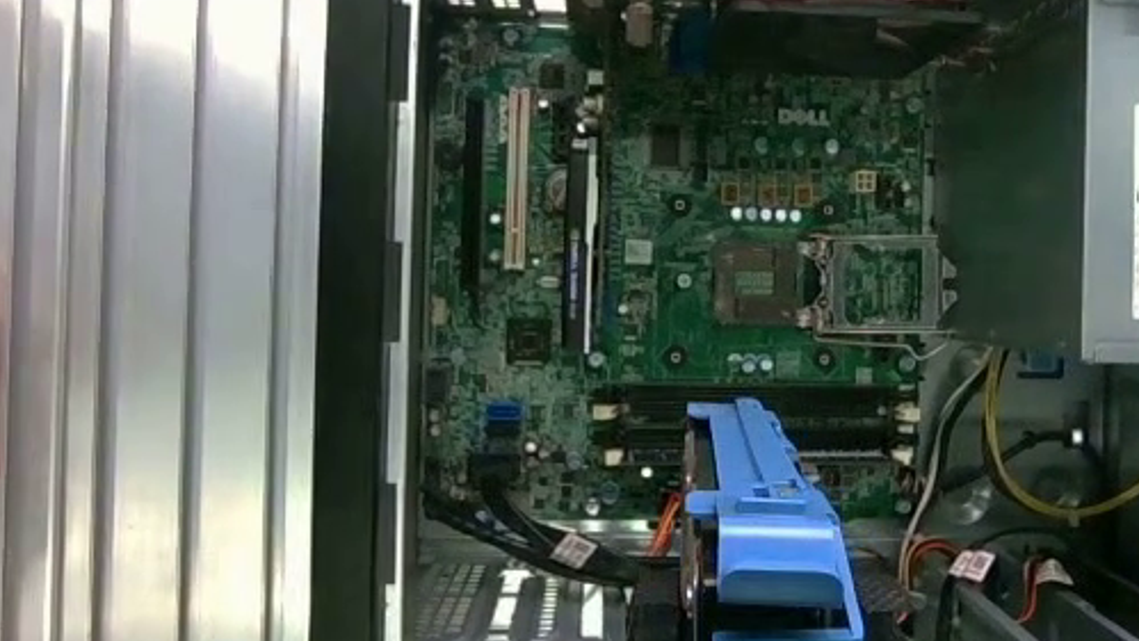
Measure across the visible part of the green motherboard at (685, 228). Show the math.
Actual span ≈ 20.2 cm
Opposite edges: (676, 485), (692, 74)
Span in pixels = √((692 − 676)² + (485 − 74)²) = 411 px
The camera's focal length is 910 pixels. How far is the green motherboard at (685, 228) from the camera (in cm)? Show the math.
Depth = focal length × actual span / span in pixels = 910 × 20.2 / 411 = 44.7 cm
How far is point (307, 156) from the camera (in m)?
0.446
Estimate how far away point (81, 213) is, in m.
0.434
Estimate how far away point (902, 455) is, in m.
0.443
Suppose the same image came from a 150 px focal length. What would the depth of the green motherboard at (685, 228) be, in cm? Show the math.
Depth = focal length × actual span / span in pixels = 150 × 20.2 / 411 = 7.4 cm
